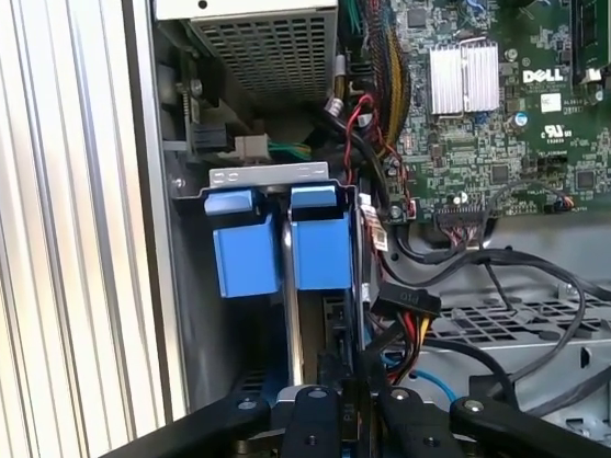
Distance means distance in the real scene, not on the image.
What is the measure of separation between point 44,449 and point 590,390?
387 millimetres

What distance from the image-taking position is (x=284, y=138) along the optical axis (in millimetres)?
298

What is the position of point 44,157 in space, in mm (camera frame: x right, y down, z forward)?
(-194, -53, 327)

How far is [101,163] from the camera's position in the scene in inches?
12.84

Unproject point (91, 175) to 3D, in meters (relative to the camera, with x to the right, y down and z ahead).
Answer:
(-0.159, -0.039, 0.327)

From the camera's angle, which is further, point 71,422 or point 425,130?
point 71,422

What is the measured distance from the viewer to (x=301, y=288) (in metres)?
0.165

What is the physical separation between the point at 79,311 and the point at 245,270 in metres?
0.234

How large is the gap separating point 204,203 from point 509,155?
218 mm

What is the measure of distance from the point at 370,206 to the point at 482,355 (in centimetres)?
10.1

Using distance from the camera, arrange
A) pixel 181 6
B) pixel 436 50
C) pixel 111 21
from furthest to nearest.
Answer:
pixel 111 21, pixel 436 50, pixel 181 6

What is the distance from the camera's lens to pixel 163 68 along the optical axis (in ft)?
0.542

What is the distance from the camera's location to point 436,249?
30.1cm

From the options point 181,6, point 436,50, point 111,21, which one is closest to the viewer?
point 181,6

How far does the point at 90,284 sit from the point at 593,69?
37.7 cm

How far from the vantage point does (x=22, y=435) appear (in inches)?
13.42

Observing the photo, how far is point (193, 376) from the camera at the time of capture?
0.176 meters

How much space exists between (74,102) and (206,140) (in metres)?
0.205

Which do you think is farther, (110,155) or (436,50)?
(110,155)

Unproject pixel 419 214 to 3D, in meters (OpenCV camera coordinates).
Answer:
(0.078, -0.010, 0.294)

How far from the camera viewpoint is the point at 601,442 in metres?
0.200

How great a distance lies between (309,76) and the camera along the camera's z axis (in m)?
0.224

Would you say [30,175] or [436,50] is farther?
[30,175]
